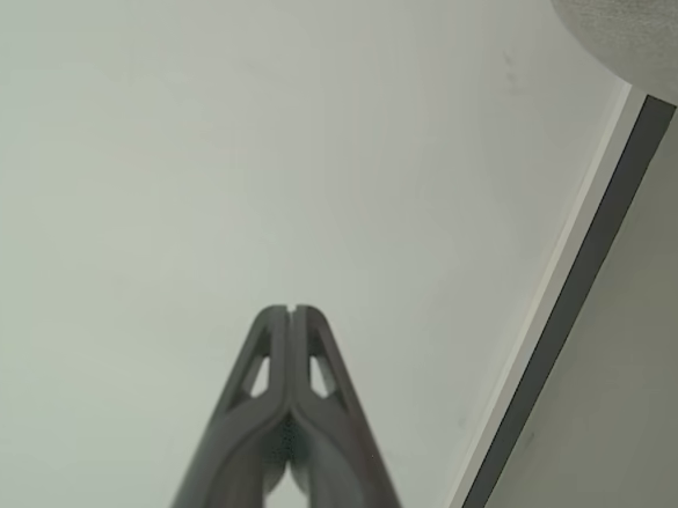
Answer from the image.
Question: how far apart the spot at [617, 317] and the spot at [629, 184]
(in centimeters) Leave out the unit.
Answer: 16.6

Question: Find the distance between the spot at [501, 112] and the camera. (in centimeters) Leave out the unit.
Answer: 64.9

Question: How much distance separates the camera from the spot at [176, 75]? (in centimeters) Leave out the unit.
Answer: 58.5

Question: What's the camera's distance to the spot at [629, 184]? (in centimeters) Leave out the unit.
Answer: 70.2

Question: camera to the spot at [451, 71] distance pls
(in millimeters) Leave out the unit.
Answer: 622

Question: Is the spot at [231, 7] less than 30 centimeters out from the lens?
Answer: no

